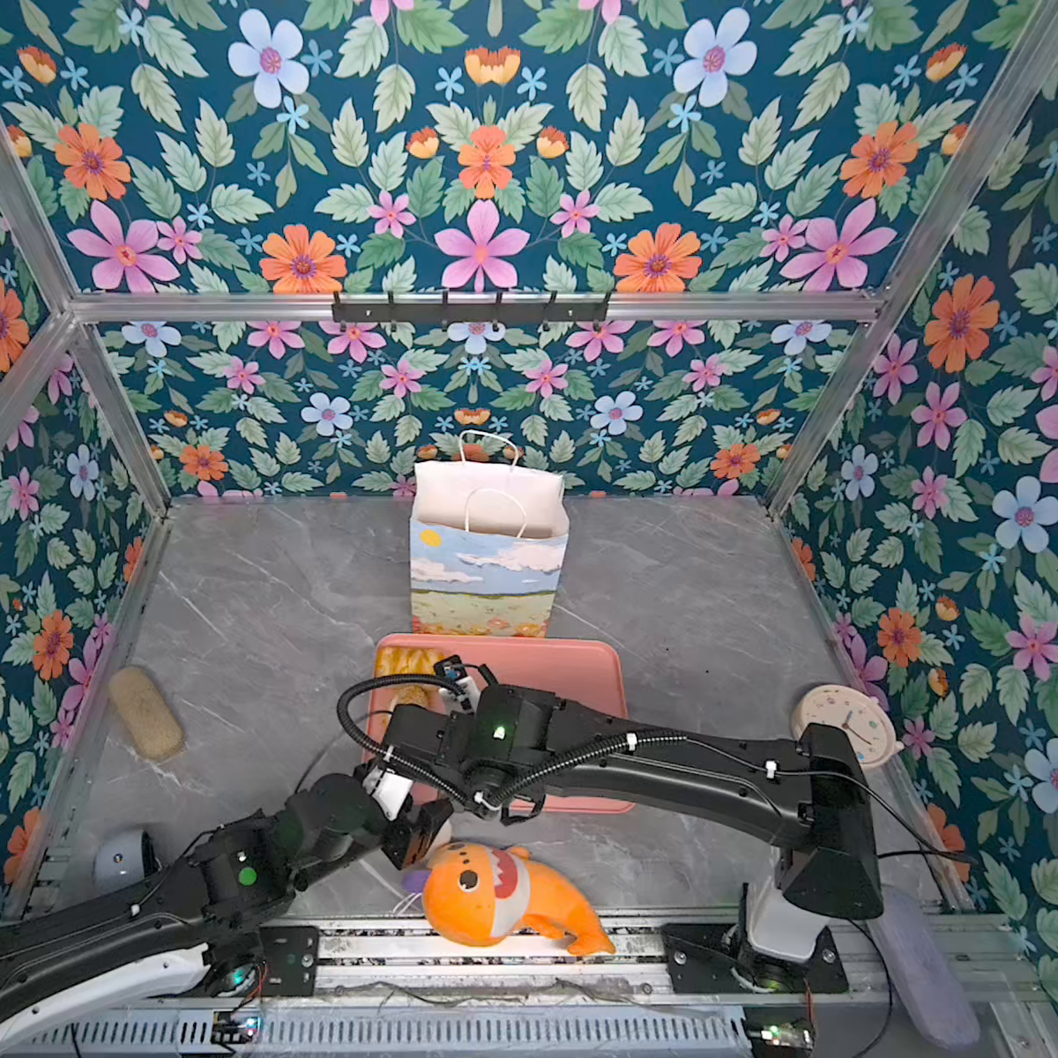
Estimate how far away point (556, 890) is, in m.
0.77
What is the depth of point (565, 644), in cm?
102.2
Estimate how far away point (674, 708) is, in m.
0.97
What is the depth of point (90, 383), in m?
1.03
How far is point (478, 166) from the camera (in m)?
0.81
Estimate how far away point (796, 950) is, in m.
0.61
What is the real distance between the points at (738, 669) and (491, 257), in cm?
72.1
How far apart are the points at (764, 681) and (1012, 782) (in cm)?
29.7
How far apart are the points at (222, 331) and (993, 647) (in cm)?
114.1
